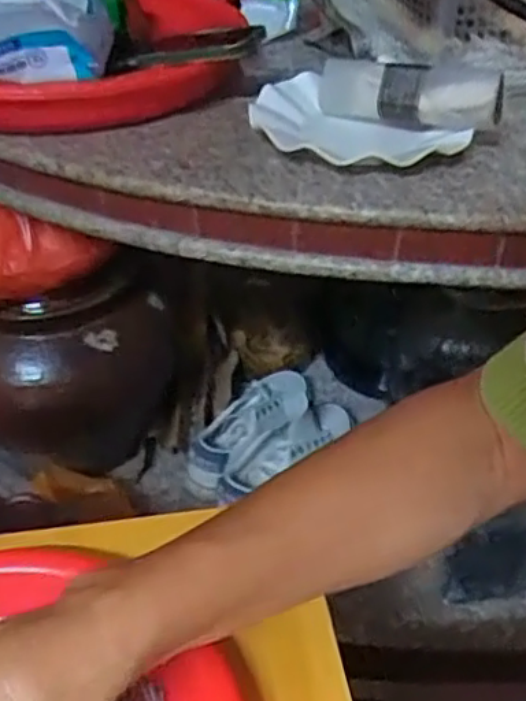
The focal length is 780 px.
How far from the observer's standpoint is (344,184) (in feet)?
1.900

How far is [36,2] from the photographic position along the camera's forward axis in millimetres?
566

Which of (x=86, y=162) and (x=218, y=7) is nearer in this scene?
(x=86, y=162)

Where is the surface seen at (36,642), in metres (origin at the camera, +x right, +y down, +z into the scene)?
(-0.075, 0.097, 0.272)

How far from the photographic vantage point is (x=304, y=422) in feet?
3.373

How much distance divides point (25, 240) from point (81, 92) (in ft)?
0.751

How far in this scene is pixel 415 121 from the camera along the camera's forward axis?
2.054 ft

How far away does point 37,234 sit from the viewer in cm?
78.9

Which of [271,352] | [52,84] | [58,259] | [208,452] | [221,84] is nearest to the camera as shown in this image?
[52,84]

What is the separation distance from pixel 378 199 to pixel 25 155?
288 millimetres

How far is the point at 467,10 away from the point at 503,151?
13.0cm

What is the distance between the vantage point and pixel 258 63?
31.82 inches

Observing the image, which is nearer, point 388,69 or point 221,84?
point 388,69

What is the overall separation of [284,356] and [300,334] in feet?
0.138

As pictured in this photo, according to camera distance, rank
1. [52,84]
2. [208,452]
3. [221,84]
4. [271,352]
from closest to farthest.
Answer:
[52,84] → [221,84] → [208,452] → [271,352]

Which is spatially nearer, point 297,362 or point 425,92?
point 425,92

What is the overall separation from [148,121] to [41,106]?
0.301 ft

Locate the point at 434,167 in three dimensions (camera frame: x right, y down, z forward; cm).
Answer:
(13.4, -14.2, 59.2)

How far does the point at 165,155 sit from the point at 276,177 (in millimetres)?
95

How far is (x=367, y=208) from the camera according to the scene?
1.814ft

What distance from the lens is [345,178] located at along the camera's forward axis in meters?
0.583

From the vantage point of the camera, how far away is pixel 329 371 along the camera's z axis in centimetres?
122.0

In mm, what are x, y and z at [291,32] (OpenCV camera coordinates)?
(31, -351, 831)
